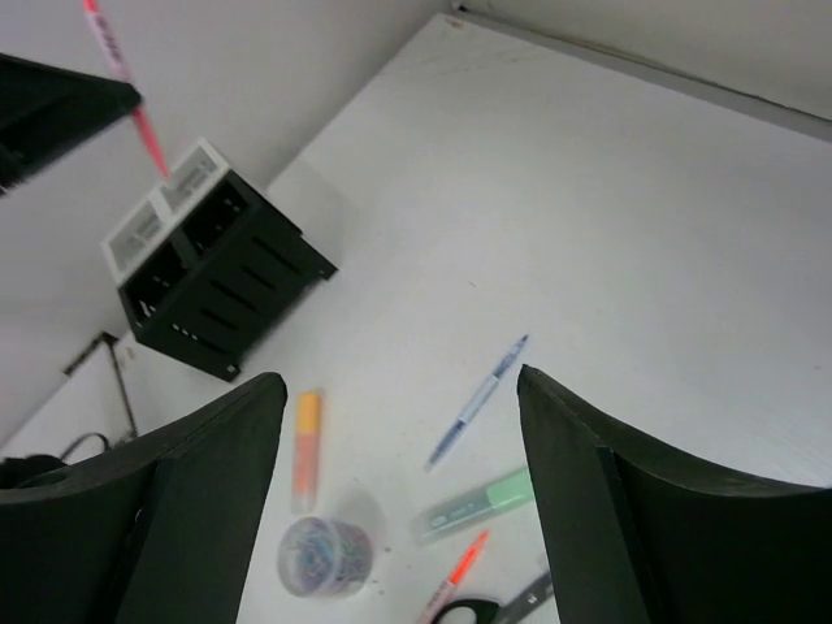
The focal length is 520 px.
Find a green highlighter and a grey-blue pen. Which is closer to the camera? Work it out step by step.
Green highlighter: pixel (503, 494), depth ~ 38.8 cm
Grey-blue pen: pixel (492, 380), depth ~ 44.7 cm
Comparison: 38.8 < 44.7
Closer to the camera: green highlighter
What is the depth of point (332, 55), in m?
0.74
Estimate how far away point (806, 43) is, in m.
0.39
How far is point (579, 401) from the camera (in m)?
0.12
